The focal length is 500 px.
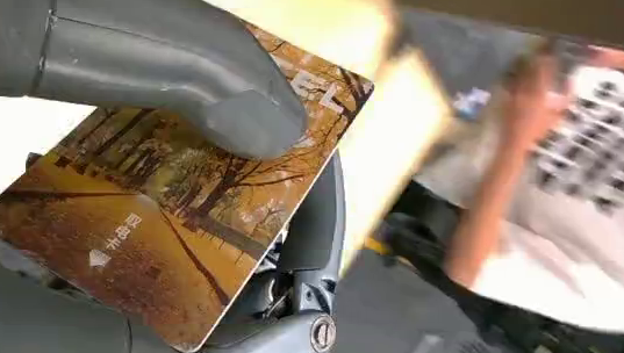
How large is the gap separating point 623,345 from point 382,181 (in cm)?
168.6

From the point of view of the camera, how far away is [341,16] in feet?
1.49

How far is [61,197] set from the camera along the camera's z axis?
0.11 metres

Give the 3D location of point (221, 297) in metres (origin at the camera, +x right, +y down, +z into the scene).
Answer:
(-0.019, 0.025, 0.102)

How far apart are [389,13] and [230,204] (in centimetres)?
42.9

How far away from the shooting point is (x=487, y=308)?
209.3 centimetres

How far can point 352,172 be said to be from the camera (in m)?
0.57

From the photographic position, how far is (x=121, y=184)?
116mm

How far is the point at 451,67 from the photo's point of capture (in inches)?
23.03

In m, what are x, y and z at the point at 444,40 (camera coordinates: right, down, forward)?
(0.138, -0.142, 0.544)

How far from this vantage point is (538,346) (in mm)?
1896

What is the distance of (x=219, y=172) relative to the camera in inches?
4.68

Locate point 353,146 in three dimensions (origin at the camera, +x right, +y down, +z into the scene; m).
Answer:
(0.045, -0.031, 0.555)

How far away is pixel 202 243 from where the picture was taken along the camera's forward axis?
10.9 cm
